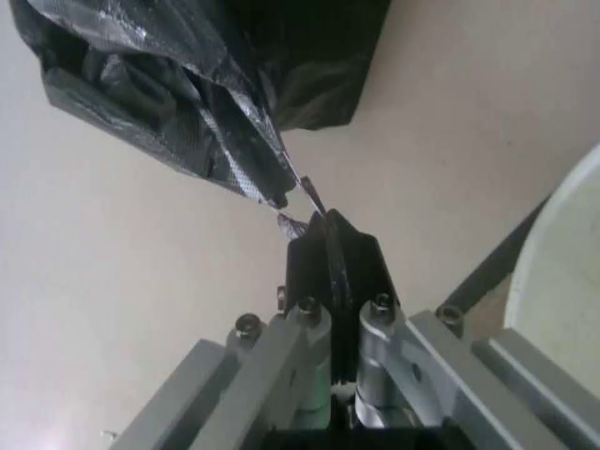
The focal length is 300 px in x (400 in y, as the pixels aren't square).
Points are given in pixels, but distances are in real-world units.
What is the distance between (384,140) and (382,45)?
10.0 cm

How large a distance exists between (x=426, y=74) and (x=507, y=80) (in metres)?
0.104

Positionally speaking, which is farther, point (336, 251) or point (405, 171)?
point (405, 171)

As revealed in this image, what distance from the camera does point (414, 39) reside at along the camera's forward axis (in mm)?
357

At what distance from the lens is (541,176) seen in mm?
455

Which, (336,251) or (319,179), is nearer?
(336,251)

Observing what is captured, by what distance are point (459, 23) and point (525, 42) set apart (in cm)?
8.5

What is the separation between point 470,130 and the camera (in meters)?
0.419

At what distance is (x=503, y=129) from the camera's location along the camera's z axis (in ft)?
1.364

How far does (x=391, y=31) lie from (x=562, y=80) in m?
0.226

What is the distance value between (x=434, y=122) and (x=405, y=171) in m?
0.068

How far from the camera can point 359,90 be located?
363 mm

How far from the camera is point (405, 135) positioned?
0.426m

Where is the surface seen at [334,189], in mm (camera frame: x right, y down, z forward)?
(52, -42, 477)

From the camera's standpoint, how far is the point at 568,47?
1.165ft

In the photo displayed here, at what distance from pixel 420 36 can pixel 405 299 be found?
409 millimetres

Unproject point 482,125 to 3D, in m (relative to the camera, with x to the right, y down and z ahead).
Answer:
(0.249, -0.102, 0.413)

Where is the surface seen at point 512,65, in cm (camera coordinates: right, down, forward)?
(25.9, -14.6, 36.9)

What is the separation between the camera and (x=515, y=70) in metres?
0.372

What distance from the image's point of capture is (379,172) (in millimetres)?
461

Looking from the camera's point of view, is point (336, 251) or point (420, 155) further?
point (420, 155)
